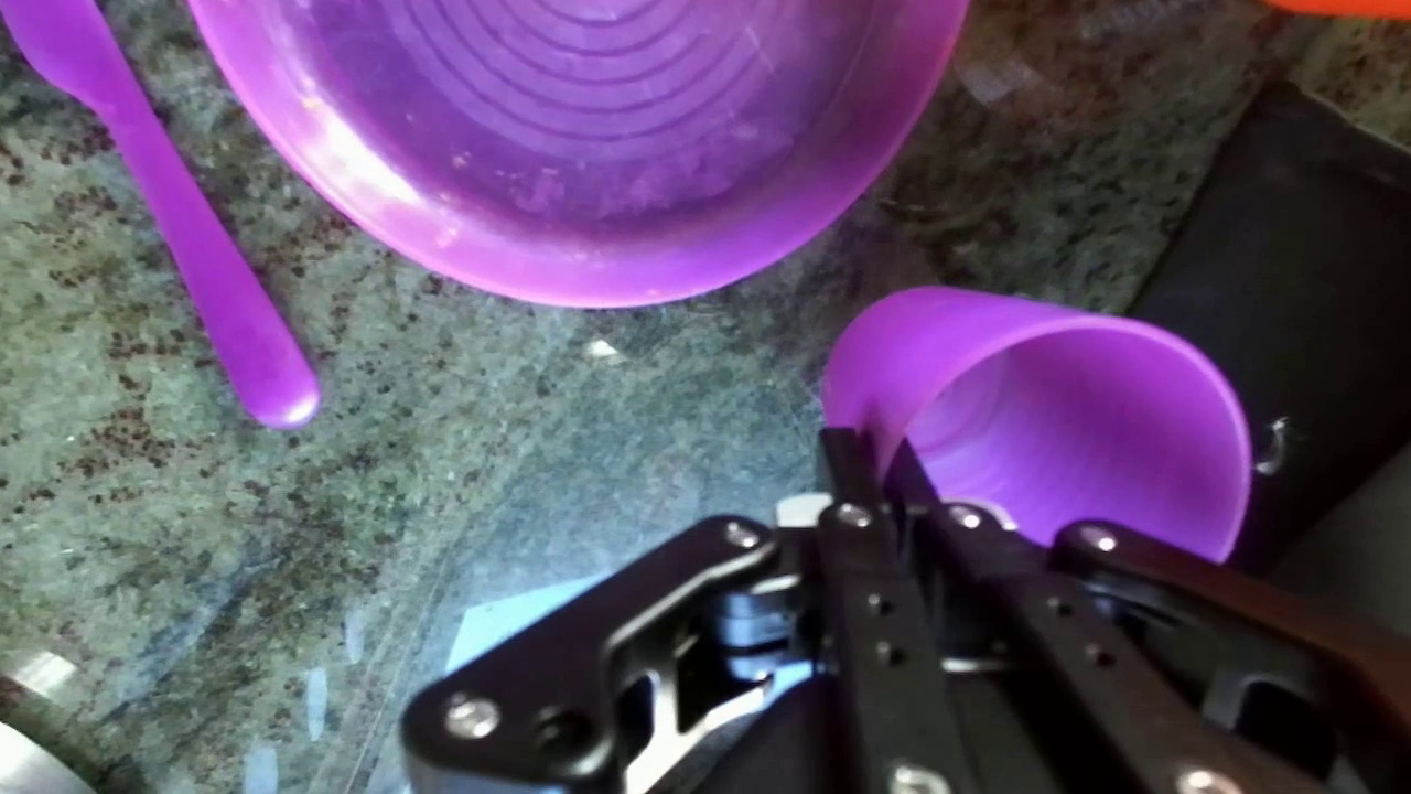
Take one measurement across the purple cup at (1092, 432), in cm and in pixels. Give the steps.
Real span ~ 9.5 cm
Endpoints: (824, 382), (1252, 462)
Span in the image = sqrt((1252 - 824)**2 + (462 - 382)**2) = 435 px
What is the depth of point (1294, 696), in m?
0.098
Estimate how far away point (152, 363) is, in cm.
23.1
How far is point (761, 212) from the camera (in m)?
0.221
